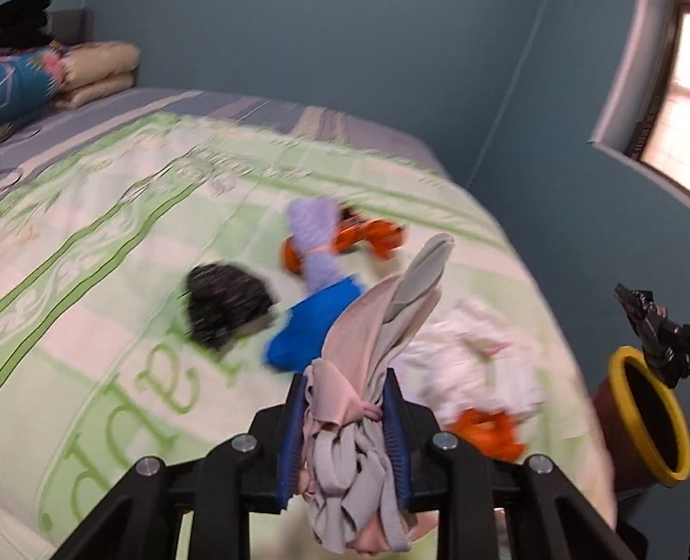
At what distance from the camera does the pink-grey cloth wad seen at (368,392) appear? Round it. ~11 centimeters
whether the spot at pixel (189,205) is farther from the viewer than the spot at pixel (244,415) yes
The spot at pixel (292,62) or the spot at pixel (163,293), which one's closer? the spot at pixel (163,293)
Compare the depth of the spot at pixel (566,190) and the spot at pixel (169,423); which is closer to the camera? the spot at pixel (169,423)
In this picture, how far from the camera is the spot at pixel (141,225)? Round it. ~34 centimeters
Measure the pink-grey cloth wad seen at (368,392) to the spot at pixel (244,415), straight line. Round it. ~14 centimeters
